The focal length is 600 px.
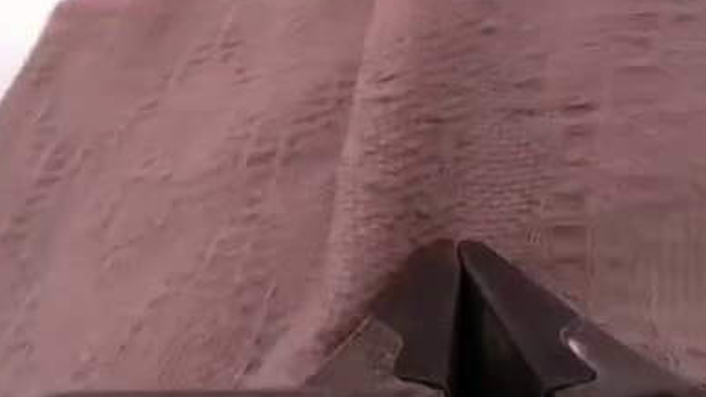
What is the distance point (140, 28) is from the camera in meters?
0.227

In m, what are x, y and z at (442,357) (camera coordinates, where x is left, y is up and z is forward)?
(-0.010, -0.017, 0.065)

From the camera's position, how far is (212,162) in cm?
17.5

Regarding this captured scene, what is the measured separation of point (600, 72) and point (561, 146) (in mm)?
20

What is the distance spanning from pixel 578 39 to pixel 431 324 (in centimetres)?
7.9

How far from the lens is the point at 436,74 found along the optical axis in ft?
0.391

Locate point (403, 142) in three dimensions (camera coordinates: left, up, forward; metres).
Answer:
(-0.010, 0.011, 0.114)

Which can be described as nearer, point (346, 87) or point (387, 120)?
point (387, 120)

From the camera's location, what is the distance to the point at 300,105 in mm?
175

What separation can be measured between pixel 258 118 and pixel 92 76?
0.080 meters

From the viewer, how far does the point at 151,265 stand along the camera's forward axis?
0.529 feet

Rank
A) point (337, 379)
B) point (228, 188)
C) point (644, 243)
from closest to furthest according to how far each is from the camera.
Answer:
point (337, 379) < point (644, 243) < point (228, 188)

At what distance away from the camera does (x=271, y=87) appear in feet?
0.608

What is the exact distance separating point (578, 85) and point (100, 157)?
0.148 m

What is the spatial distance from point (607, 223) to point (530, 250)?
15 mm

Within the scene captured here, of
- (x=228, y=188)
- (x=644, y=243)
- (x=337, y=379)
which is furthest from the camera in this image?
(x=228, y=188)

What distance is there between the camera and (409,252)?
10.8cm

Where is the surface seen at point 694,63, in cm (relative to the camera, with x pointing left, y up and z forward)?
(-7.1, 2.8, 11.7)

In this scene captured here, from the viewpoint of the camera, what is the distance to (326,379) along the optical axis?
6.2 centimetres

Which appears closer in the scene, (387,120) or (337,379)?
(337,379)

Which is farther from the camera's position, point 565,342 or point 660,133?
point 660,133

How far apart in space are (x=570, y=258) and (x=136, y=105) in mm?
156

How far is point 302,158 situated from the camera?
0.165 meters
